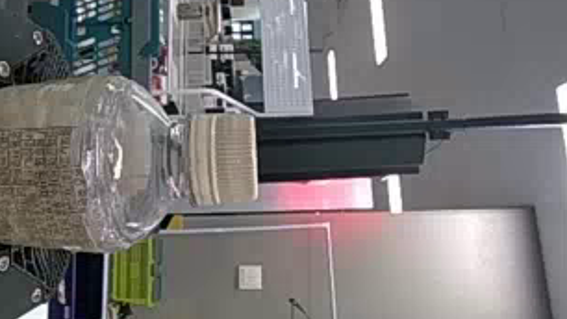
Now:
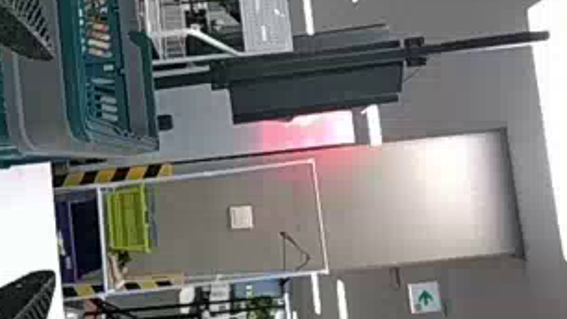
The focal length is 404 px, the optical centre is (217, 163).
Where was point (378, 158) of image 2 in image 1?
[398, 227]
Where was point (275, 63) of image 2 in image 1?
[294, 127]
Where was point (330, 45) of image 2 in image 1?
[352, 112]
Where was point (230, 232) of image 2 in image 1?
[238, 293]
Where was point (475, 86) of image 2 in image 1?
[501, 159]
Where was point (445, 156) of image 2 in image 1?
[468, 231]
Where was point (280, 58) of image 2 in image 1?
[300, 122]
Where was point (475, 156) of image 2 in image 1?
[501, 233]
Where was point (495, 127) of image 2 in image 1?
[522, 203]
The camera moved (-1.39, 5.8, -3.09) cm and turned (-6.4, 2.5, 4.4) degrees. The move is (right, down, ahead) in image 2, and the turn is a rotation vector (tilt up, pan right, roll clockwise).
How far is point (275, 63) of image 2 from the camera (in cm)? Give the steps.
Same point in image 1: (294, 127)
Lens distortion: small
Corrected for the turn = (294, 127) rotated by (6.4, -2.5, -4.4) degrees = (272, 76)
Disparity in y = 76 - 63 = 13 px
Pixels from centre = 76 - 163 = -87 px
Depth = (focal length · move down - pixels from centre · move ahead) / disparity = (404 · 5.8 - (-87) · (-3.09)) / 13 = (2343.2 - 268.83) / 13 = 2074.37 / 13 = 159.6 cm
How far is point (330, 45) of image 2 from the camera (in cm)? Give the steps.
Same point in image 1: (352, 112)
Lens distortion: small
Corrected for the turn = (352, 112) rotated by (6.4, -2.5, -4.4) degrees = (329, 57)
Disparity in y = 57 - 45 = 12 px
Pixels from centre = 57 - 163 = -106 px
Depth = (focal length · move down - pixels from centre · move ahead) / disparity = (404 · 5.8 - (-106) · (-3.09)) / 12 = (2343.2 - 327.54) / 12 = 2015.66 / 12 = 168.0 cm
